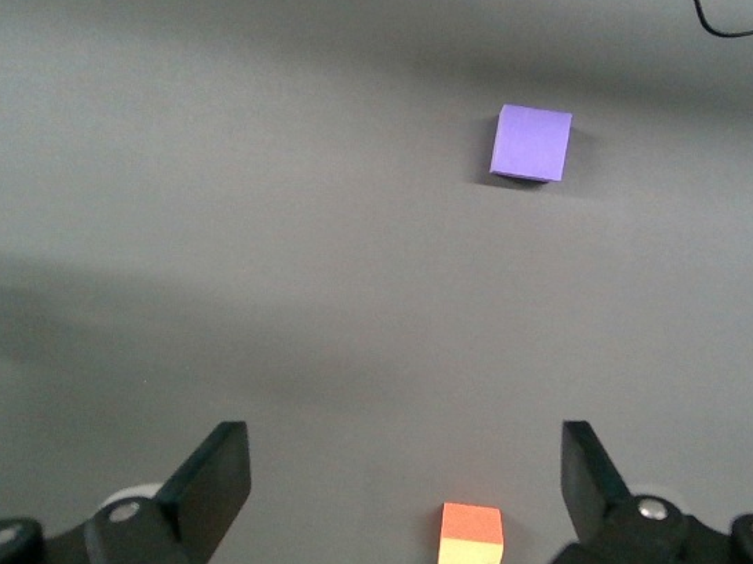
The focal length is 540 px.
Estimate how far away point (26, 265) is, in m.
0.578
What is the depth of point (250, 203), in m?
0.557
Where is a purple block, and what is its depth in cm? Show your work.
Position in the image: (531, 135)
Edge pixels: (495, 137), (566, 149)
Span in pixels = √((566 - 495)² + (149 - 137)²) = 72 px
Real span ≈ 6.4 cm
Depth = focal length × real span / span in pixels = 540 × 6.4 / 72 = 48.0 cm
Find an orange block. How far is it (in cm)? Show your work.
Position in the image: (470, 549)
Edge pixels: (440, 541), (503, 546)
Span in pixels = √((503 - 440)² + (546 - 541)²) = 63 px
Real span ≈ 6.1 cm
Depth = focal length × real span / span in pixels = 540 × 6.1 / 63 = 52.3 cm
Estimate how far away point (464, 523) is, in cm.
54.5
